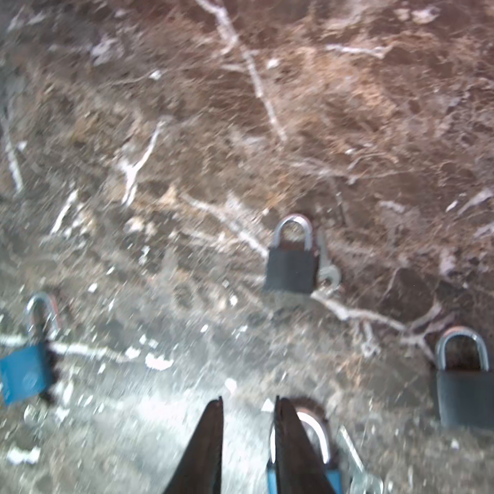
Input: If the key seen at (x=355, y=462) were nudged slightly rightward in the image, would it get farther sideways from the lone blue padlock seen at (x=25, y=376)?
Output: yes
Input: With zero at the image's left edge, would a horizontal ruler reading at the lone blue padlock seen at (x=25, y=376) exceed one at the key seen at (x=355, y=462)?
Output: no
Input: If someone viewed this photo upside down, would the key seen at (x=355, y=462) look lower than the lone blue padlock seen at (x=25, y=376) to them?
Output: no
